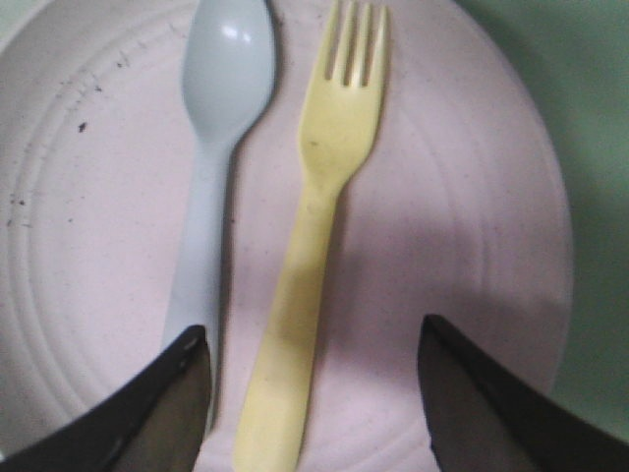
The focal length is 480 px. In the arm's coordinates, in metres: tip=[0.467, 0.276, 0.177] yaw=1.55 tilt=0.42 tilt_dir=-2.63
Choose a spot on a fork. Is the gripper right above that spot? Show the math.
Fork: pixel (314, 247)
Spot straight below the gripper: (352, 322)
Offset right in the image ≈ -0.011 m
Offset up in the image ≈ 0.025 m
Image right, in the arm's axes = (cos(yaw), sin(yaw)) = (cos(1.55), sin(1.55)) = (0.021, 1.000)
Image up, in the arm's axes = (-sin(yaw), cos(yaw)) = (-1.000, 0.021)
Move = offset right × image right + offset up × image up = -0.011 × (0.021, 1.000) + 0.025 × (-1.000, 0.021) = (-0.025, -0.010) m
New position = tip + move = (0.467, 0.276) + (-0.025, -0.010) = (0.442, 0.266) m
Length of the move = √((-0.025)² + (-0.010)²) = 0.027 m
Lined up (within 0.02 m)? 0.027 ≥ 0.02, so no
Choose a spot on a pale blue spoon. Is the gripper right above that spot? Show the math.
Pale blue spoon: pixel (218, 148)
Spot straight below the gripper: (352, 322)
Offset right in the image ≈ -0.040 m
Offset up in the image ≈ 0.057 m
Image right, in the arm's axes = (cos(yaw), sin(yaw)) = (cos(1.55), sin(1.55)) = (0.021, 1.000)
Image up, in the arm's axes = (-sin(yaw), cos(yaw)) = (-1.000, 0.021)
Move = offset right × image right + offset up × image up = -0.040 × (0.021, 1.000) + 0.057 × (-1.000, 0.021) = (-0.058, -0.039) m
New position = tip + move = (0.467, 0.276) + (-0.058, -0.039) = (0.409, 0.237) m
Length of the move = √((-0.058)² + (-0.039)²) = 0.070 m
Lined up (within 0.02 m)? 0.070 ≥ 0.02, so no
